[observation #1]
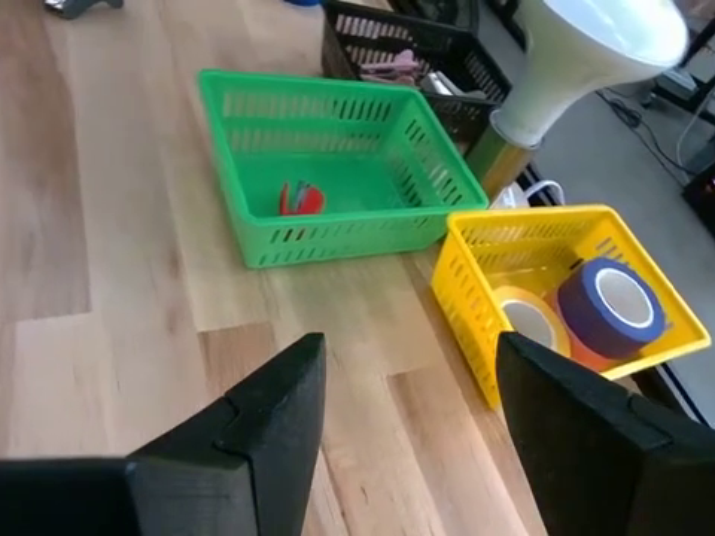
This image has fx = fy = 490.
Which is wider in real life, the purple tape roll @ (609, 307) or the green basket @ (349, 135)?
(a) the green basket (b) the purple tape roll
(a) the green basket
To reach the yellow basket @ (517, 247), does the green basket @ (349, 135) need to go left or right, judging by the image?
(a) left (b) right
(b) right
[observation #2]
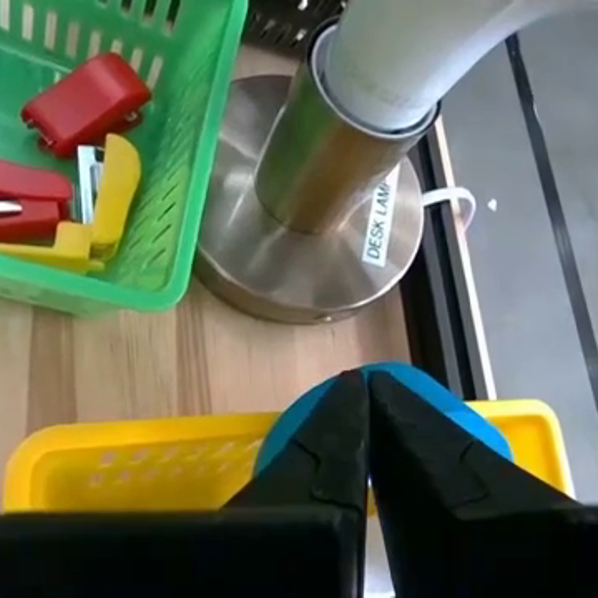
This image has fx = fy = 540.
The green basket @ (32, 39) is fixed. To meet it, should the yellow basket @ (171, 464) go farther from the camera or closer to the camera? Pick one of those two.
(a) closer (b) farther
(b) farther
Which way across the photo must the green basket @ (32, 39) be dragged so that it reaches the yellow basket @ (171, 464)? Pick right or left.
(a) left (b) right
(b) right
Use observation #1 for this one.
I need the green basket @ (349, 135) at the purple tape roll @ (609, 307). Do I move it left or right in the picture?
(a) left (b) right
(b) right
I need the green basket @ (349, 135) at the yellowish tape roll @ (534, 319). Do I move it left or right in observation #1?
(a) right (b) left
(a) right
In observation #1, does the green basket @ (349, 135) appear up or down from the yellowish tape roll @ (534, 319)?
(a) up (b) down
(a) up
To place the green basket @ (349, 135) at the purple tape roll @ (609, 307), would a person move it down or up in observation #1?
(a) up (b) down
(b) down
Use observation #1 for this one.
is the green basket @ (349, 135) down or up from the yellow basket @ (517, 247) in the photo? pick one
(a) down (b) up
(b) up
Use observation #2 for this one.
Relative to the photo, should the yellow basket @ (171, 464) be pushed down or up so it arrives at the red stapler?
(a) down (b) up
(b) up
